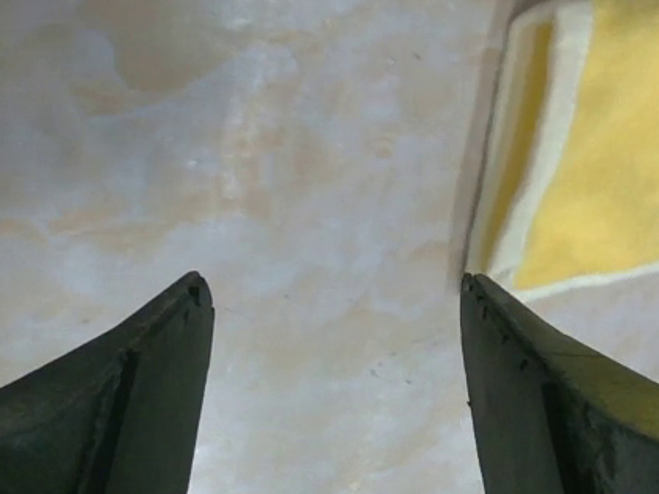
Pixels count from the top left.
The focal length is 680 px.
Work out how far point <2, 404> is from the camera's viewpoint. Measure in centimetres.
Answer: 8.0 centimetres
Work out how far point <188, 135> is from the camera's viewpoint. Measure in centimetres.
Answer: 17.9 centimetres
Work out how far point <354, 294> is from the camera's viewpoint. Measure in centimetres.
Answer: 23.6 centimetres
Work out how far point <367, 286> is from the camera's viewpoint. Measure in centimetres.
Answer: 23.8 centimetres
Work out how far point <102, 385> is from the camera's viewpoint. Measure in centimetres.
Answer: 8.7 centimetres
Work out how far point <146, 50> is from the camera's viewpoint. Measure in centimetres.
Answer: 16.3 centimetres
